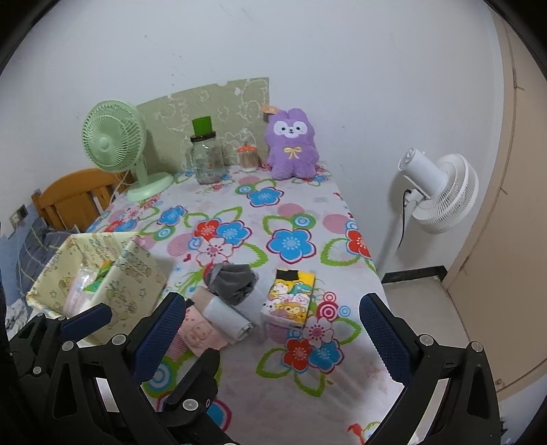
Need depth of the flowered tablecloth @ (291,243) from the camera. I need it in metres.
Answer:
It's roughly 0.348 metres from the lens.
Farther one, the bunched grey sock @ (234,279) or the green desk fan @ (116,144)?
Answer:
The green desk fan is farther.
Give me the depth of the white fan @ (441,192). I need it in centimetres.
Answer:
The depth is 47.2 centimetres.
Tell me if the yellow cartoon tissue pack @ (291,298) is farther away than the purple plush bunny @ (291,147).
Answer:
no
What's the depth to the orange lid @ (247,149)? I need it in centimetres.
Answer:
It's roughly 54.0 centimetres from the lens.
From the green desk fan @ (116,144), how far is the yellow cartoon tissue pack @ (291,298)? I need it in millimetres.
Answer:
Straight line: 538 millimetres.
